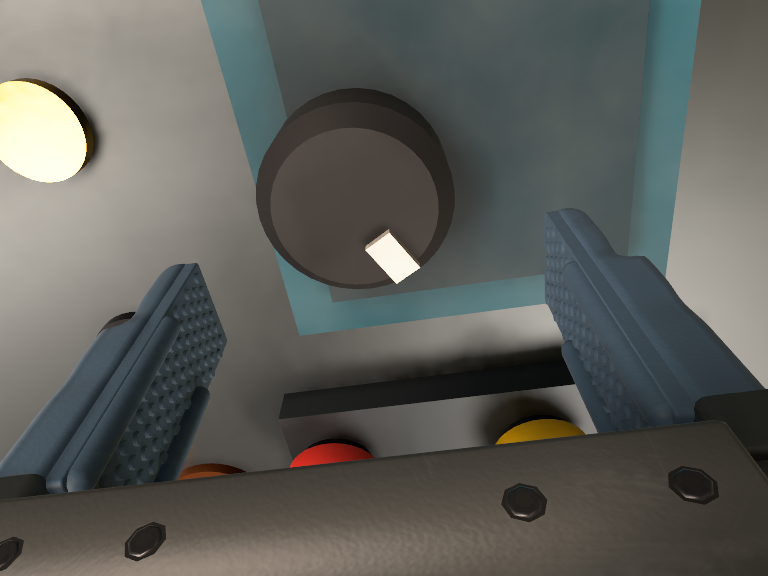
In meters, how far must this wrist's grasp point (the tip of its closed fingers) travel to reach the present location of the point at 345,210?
0.032

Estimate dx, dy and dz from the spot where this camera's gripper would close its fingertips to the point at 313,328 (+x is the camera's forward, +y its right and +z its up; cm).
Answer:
(8.8, -2.9, -2.0)

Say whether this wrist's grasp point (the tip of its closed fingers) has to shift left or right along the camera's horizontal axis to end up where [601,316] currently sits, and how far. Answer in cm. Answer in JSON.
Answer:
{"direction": "right", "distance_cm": 4.4}

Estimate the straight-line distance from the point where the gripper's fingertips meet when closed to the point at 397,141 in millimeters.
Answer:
43

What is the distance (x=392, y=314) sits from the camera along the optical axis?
23.7 cm

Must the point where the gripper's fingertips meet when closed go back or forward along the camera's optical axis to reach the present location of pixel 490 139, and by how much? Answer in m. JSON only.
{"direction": "forward", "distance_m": 0.036}

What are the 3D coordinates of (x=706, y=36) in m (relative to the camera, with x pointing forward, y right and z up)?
(0.262, 0.157, 0.122)

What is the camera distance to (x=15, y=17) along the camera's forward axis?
0.843 ft

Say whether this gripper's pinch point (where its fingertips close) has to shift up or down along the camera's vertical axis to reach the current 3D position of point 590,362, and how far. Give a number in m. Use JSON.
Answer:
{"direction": "down", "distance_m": 0.019}

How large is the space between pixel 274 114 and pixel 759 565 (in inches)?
7.22

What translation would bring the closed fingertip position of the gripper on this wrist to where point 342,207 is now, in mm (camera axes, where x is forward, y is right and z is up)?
(19, -11, 24)

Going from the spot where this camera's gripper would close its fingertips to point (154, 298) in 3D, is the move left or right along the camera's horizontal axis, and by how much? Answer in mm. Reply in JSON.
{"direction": "left", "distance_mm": 54}

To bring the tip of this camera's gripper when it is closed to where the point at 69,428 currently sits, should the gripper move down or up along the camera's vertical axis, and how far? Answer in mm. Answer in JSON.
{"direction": "down", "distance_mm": 27}

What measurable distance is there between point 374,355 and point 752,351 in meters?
0.254

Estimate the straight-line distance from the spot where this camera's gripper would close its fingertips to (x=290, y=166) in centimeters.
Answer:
4.6

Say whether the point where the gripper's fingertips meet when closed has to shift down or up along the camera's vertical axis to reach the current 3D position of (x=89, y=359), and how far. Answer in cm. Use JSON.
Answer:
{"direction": "down", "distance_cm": 1.7}

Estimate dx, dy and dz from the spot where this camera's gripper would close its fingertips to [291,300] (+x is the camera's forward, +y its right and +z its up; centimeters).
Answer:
(8.0, -3.8, -0.8)

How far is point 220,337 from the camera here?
0.157 m

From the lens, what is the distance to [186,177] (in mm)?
298

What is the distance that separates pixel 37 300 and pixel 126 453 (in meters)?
0.292
